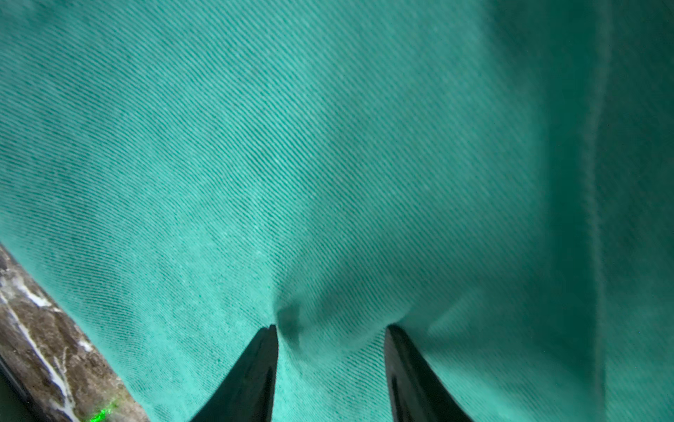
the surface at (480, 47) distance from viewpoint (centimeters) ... 6.3
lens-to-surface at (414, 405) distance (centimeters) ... 6.0
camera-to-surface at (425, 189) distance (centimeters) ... 7.6
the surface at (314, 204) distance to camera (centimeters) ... 8.2
